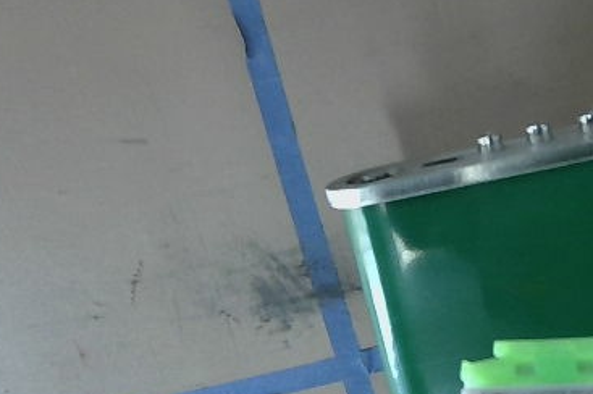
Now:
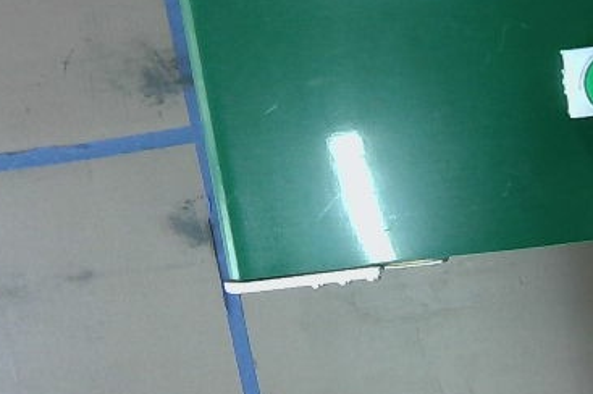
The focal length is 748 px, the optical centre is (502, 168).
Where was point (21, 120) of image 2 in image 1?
[75, 370]
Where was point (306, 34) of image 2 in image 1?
[576, 273]
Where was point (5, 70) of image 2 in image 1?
[41, 300]
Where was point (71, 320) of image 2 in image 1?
out of view
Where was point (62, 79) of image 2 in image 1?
[131, 307]
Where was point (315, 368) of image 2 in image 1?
out of view
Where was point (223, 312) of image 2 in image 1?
out of view
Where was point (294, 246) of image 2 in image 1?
out of view
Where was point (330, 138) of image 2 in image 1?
out of view
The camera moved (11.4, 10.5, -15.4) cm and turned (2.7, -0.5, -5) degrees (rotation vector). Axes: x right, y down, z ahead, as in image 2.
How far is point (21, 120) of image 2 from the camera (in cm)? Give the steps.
Same point in image 1: (75, 370)
Lens distortion: small
Without the rotation = (75, 370) rotated by (-2.7, 0.5, 5) degrees = (61, 369)
Disparity in y = 369 − 120 = 249 px
Pixels from centre = 369 − 168 = 201 px
Depth = (focal length × move down − pixels from centre × move ahead) ÷ disparity = (748 × 10.5 − 201 × (-15.4)) ÷ 249 = (7854 − (-3095.4)) ÷ 249 = 10949.4 ÷ 249 = 44.0 cm
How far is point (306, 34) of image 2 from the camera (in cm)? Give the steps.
Same point in image 1: (576, 273)
Lens distortion: small
Without the rotation = (576, 273) rotated by (-2.7, 0.5, 5) degrees = (572, 316)
Disparity in y = 316 − 34 = 282 px
Pixels from centre = 316 − 168 = 148 px
Depth = (focal length × move down − pixels from centre × move ahead) ÷ disparity = (748 × 10.5 − 148 × (-15.4)) ÷ 282 = (7854 − (-2279.2)) ÷ 282 = 10133.2 ÷ 282 = 35.9 cm
